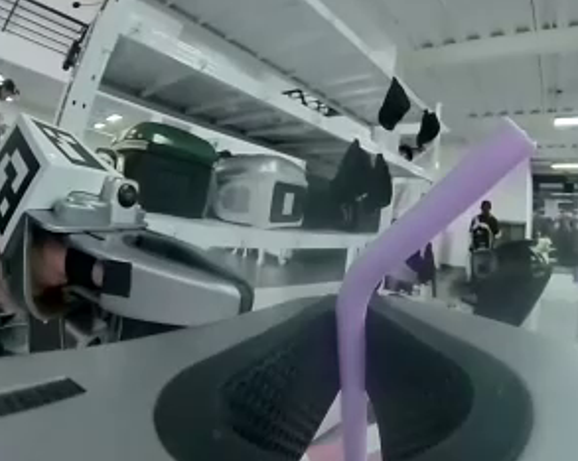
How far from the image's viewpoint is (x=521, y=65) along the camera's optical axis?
2138mm

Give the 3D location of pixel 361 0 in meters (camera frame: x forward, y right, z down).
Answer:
(1.885, 0.518, -1.833)

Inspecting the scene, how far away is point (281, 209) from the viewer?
1083 millimetres

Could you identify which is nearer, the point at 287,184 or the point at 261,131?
the point at 287,184

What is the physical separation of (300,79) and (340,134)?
0.73 metres

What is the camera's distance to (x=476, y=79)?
268.4 cm

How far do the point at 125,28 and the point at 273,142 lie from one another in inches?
43.11

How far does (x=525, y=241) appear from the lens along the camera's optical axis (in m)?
1.02

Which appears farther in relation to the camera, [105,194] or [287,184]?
[287,184]

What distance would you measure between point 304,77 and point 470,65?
219.3cm

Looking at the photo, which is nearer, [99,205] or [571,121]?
[99,205]

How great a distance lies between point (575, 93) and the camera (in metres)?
2.25

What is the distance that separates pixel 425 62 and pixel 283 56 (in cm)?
186.5

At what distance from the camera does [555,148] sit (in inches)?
153.37

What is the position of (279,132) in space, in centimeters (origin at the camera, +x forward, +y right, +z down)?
(134.4, -5.6, -44.3)

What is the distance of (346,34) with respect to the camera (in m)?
1.02

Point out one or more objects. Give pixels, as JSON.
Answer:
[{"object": "purple straw", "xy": [354, 402]}]

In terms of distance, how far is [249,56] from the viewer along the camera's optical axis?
140.1cm
